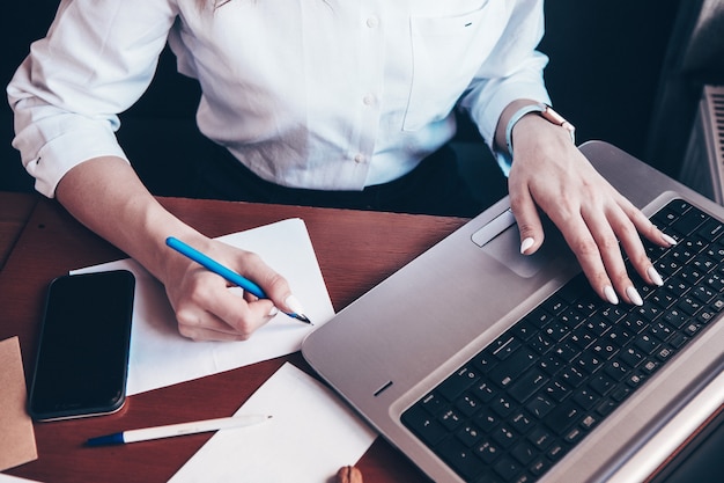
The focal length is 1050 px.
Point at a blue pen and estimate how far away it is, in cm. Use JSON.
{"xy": [223, 271], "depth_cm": 84.2}
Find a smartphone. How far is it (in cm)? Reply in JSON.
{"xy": [83, 346], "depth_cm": 84.4}
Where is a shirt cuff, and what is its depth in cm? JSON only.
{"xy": [69, 155], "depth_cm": 94.5}
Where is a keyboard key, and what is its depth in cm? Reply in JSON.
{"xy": [423, 425], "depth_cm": 78.3}
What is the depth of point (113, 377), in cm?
82.4
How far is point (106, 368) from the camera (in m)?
0.830
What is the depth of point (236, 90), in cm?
102.2
